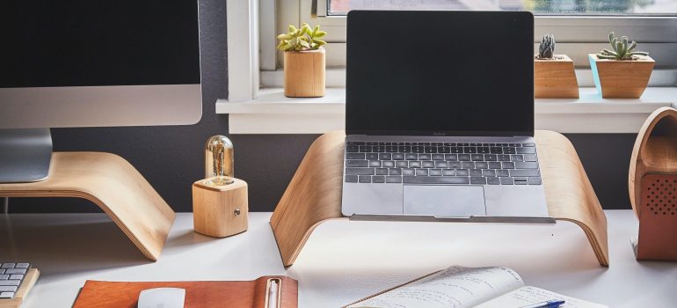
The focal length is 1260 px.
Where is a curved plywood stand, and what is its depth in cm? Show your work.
Location: (329, 176)
Edge pixels: (279, 202), (593, 192)
Span in the image = √((593 - 279)² + (202 - 192)²) = 314 px
Actual span ≈ 44.8 cm
Distance = focal length × actual span / span in the image = 1260 × 44.8 / 314 = 179.8 cm
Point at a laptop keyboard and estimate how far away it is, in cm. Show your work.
Location: (442, 163)
Edge pixels: (345, 161), (537, 165)
Span in the image = √((537 - 345)² + (165 - 161)²) = 192 px
Actual span ≈ 27.3 cm
Distance = focal length × actual span / span in the image = 1260 × 27.3 / 192 = 179.2 cm
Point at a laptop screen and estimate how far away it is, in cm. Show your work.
Location: (439, 72)
Edge pixels: (347, 72), (532, 74)
Span in the image = √((532 - 347)² + (74 - 72)²) = 185 px
Actual span ≈ 27.2 cm
Distance = focal length × actual span / span in the image = 1260 × 27.2 / 185 = 185.3 cm
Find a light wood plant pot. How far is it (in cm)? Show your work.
Location: (621, 76)
Edge pixels: (593, 76), (650, 76)
Span in the image = 650 - 593 = 57 px
Actual span ≈ 9.4 cm
Distance = focal length × actual span / span in the image = 1260 × 9.4 / 57 = 207.8 cm
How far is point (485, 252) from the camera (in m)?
1.83
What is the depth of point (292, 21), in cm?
217.7
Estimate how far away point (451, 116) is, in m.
1.86
